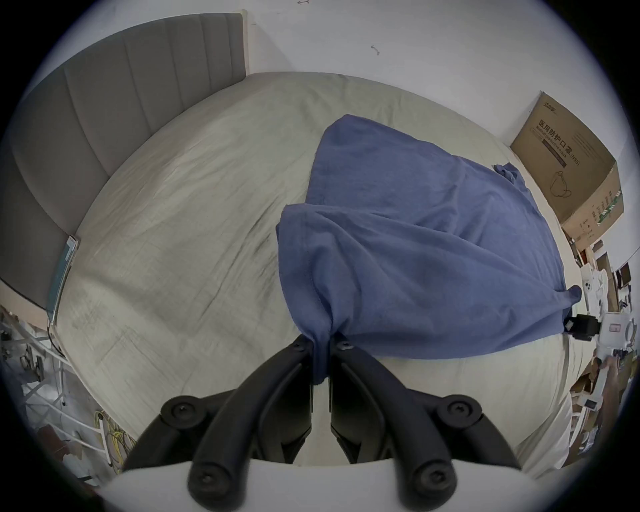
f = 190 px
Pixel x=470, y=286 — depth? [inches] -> Close to 5.9 inches.
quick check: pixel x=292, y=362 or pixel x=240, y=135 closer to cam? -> Pixel x=292, y=362, it seems.
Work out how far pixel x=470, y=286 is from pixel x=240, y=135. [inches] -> My estimate is 15.0 inches.
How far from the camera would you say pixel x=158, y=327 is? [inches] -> 4.7 inches, roughly.
